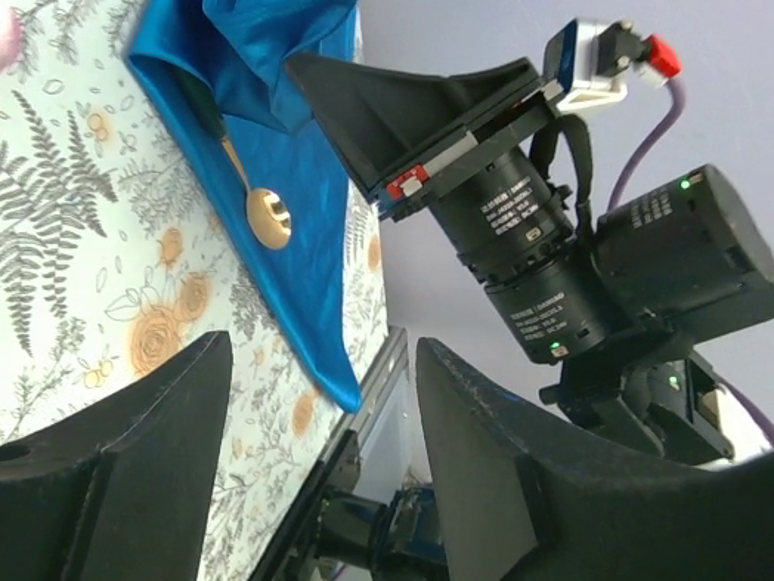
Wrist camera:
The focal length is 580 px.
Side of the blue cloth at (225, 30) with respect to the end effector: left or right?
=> left
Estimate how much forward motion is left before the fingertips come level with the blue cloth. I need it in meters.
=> 0.203 m
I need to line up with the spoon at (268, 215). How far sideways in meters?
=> left by 0.040 m
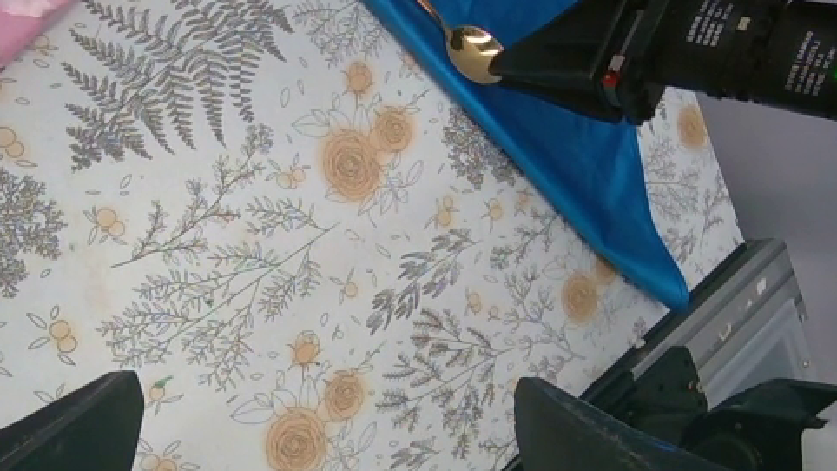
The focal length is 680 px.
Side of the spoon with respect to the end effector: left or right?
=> right
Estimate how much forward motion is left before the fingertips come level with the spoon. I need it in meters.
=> 0.344 m
